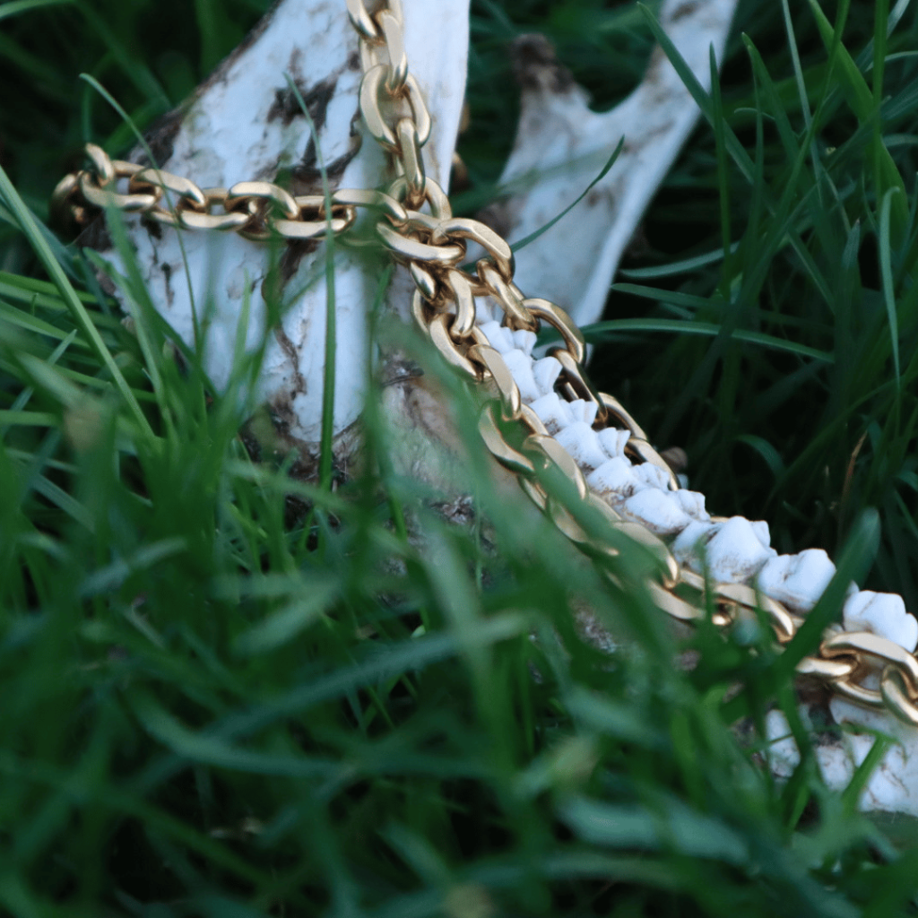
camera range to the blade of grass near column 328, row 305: 24 cm
